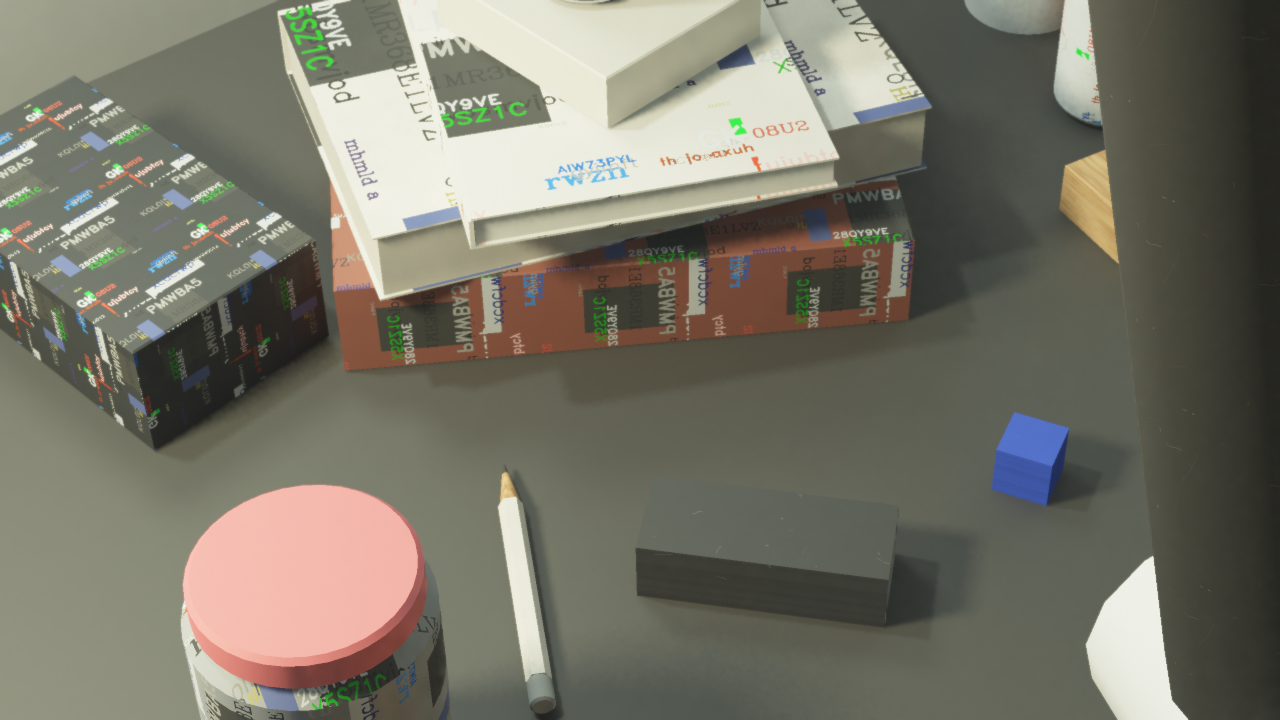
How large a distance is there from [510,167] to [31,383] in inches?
9.18

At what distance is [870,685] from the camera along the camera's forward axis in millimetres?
899

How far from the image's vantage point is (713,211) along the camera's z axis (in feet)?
3.351

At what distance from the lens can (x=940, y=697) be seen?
0.894 meters

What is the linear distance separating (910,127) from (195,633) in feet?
1.359

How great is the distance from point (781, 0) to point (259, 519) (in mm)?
409

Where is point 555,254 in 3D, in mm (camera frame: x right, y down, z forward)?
(-36, -45, 1006)

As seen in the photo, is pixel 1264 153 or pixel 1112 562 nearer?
pixel 1264 153

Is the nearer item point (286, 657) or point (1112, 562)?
point (286, 657)

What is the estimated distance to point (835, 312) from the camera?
1.036 metres

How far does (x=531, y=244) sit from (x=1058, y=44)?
0.336 m

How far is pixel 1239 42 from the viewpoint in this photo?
0.515m

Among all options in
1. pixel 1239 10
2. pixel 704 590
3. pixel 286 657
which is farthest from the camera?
pixel 704 590

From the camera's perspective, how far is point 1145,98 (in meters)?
0.541

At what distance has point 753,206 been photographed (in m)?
1.027

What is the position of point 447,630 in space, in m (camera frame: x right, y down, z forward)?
(-0.074, 0.105, 0.921)

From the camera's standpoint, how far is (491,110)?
0.999 m
